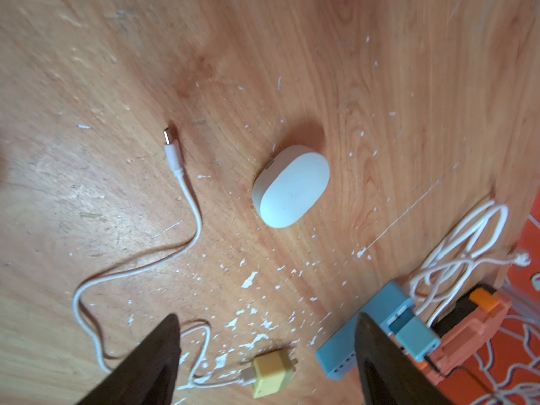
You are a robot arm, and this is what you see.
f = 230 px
(1) Would a 4 centimetres slot accommodate the white headset case widthwise? (Y/N)
Solution: N.
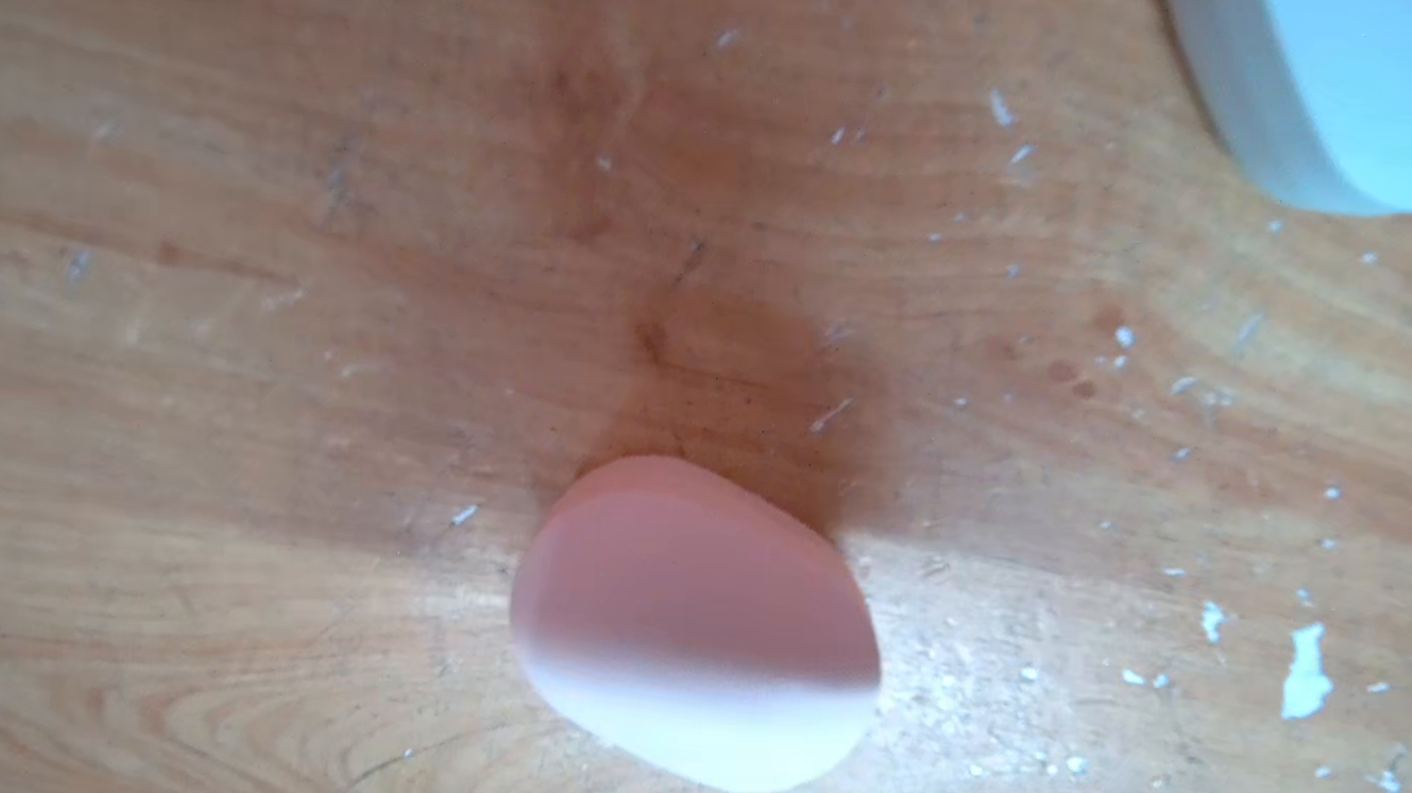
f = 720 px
(2) Would a 10 centimetres slot accommodate the pink oval headset case widthwise? (Y/N)
Solution: Y.
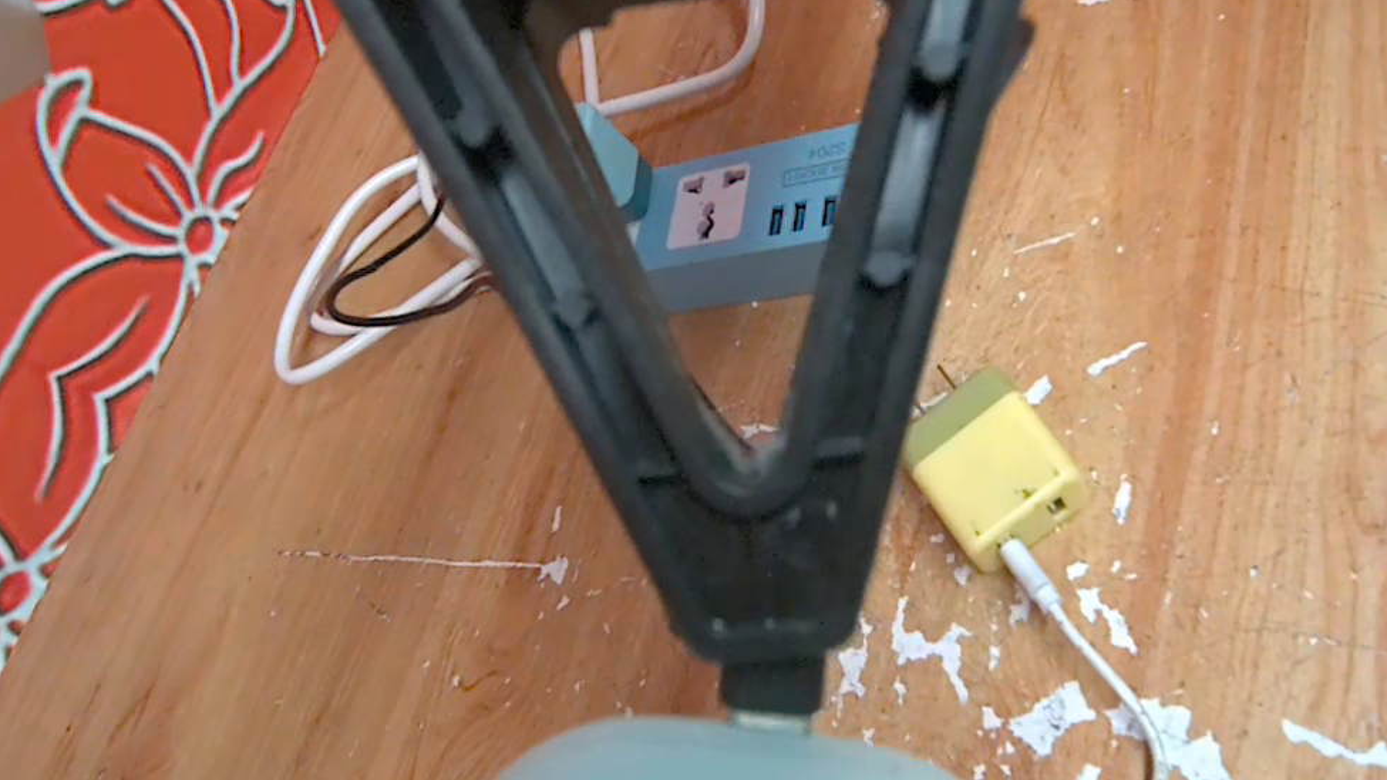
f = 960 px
(3) Would a 3 centimetres slot accommodate the yellow adapter widthwise? (Y/N)
Solution: N.
